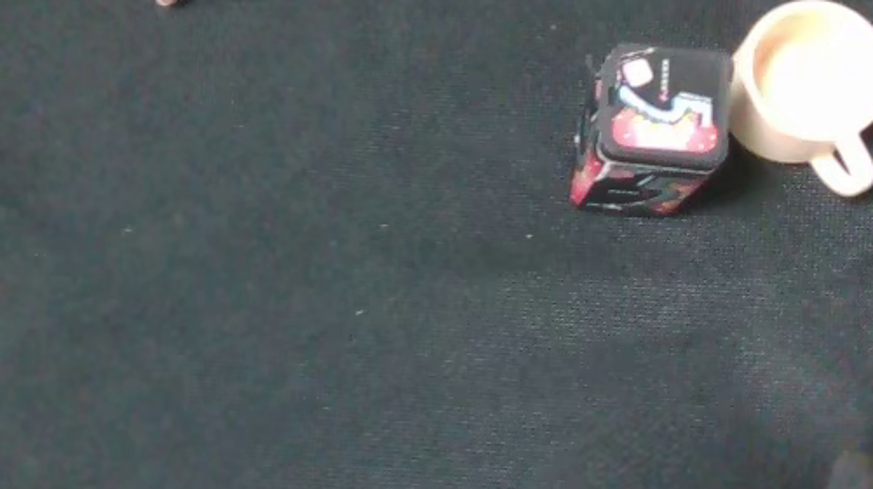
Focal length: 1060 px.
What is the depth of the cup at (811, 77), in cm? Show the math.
Physical size ~ 6.1 cm
Endpoints: (796, 162), (826, 1)
Apparent size = sqrt((826 - 796)**2 + (162 - 1)**2) = 164 px
Distance = focal length * physical size / apparent size = 1060 * 6.1 / 164 = 39.4 cm
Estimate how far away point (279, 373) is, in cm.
42.3
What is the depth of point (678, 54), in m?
0.359
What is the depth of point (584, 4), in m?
0.443
